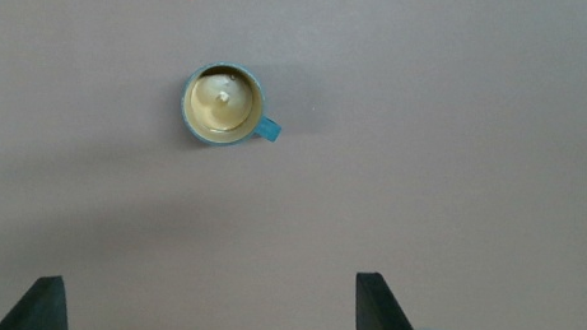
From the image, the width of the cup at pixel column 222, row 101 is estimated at 3.7 inches.
